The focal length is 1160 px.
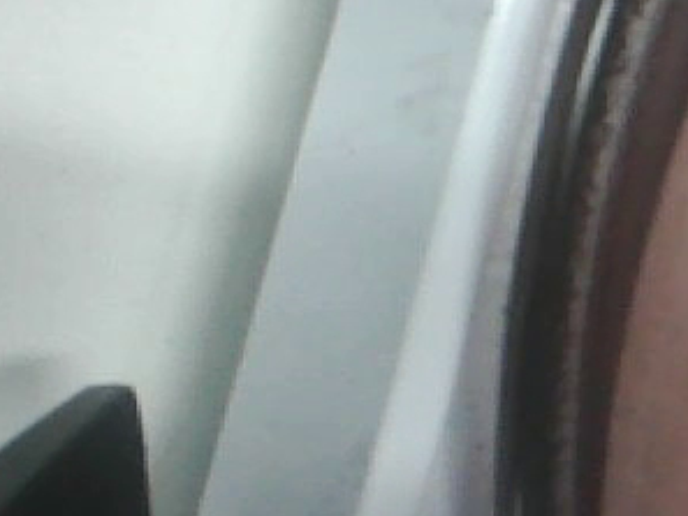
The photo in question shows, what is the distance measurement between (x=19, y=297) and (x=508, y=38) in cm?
6.5

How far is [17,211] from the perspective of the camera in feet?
0.448

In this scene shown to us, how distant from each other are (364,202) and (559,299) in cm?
2.3

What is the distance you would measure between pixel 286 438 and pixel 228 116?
43 mm

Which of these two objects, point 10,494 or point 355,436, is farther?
point 355,436

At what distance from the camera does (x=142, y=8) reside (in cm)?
13.9

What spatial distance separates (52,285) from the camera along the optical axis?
5.54 inches

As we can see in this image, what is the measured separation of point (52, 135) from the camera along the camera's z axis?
13.7 cm

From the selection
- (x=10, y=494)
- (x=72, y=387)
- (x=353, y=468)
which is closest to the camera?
(x=10, y=494)

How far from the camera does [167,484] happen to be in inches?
6.13

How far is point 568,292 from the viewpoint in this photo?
0.115 meters

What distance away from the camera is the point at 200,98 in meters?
0.146

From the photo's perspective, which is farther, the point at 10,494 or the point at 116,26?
the point at 116,26

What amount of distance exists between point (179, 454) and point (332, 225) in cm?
4.4

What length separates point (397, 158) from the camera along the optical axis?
0.120m

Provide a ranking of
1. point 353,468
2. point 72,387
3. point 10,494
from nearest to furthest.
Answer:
point 10,494 < point 353,468 < point 72,387

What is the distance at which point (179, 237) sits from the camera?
5.84 inches

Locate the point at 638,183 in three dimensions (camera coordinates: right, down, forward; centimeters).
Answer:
(3.0, -0.7, 11.4)

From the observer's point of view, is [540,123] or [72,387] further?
[72,387]

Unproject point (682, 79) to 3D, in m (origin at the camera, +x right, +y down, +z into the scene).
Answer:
(0.034, -0.018, 0.114)

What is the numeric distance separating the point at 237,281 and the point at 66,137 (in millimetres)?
30

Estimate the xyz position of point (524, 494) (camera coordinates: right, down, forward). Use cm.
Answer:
(1.9, 2.5, 12.2)

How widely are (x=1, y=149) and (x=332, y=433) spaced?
49mm
